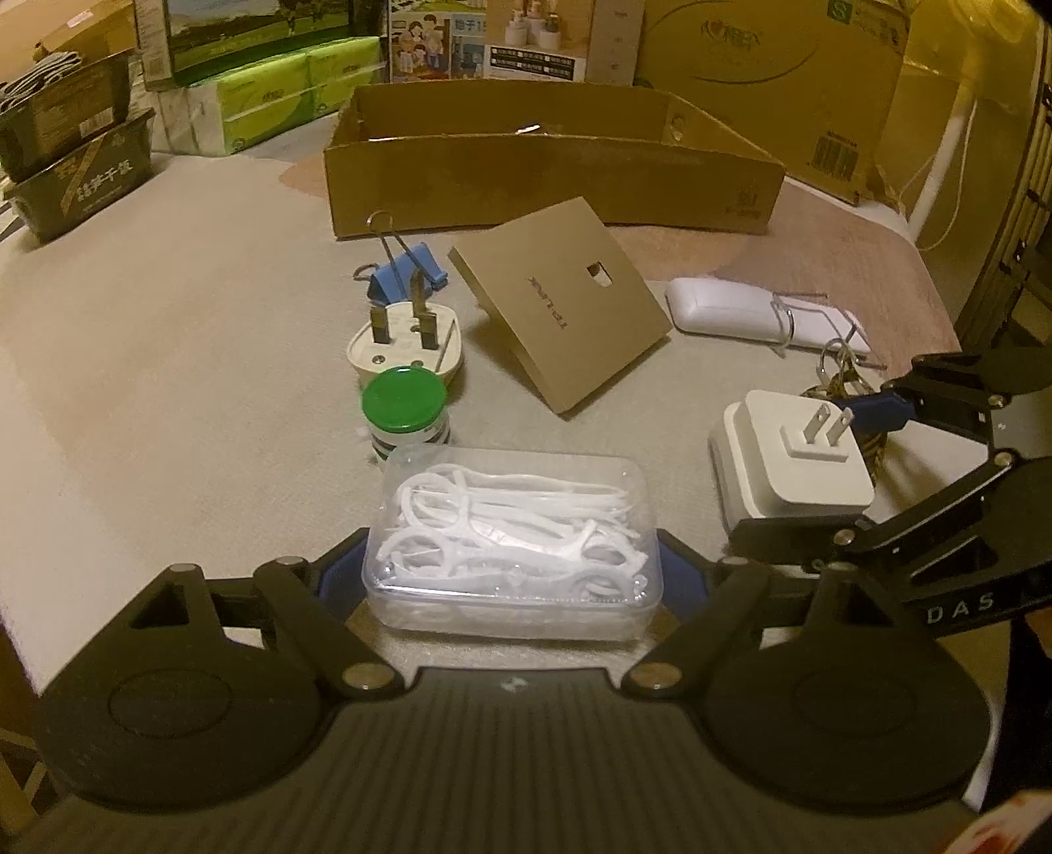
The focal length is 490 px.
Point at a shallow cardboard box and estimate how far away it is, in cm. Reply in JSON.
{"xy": [451, 152], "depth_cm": 26.0}
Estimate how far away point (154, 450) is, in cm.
17.9
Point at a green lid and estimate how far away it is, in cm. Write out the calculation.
Position in the image: (403, 399)
Edges: (361, 399), (446, 399)
Span in pixels = 446 - 361 = 85 px
Physical span ≈ 3.0 cm
Distance from the camera = focal length · physical span / span in pixels = 490 · 3.0 / 85 = 17.3 cm
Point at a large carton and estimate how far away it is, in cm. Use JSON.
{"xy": [805, 75], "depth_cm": 37.9}
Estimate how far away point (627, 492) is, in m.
0.15
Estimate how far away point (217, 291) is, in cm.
25.4
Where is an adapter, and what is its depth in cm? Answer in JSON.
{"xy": [787, 458], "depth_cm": 16.2}
